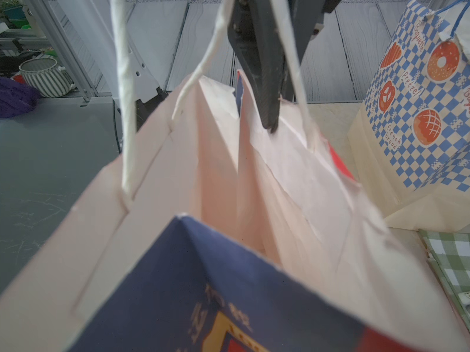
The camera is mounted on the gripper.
**Question:** Please tell me if, in the camera image, the end effector must shift up or down to be aimed at the bag @ x=443, y=132.
**Answer:** Up

**Question:** Align with the bag @ x=443, y=132: left or right?
**Answer:** Right

**Question:** With 400 millimeters more along my pointing direction, would I still be short of the bag @ x=443, y=132? Write 1 for yes and 0 for no.
**Answer:** 0

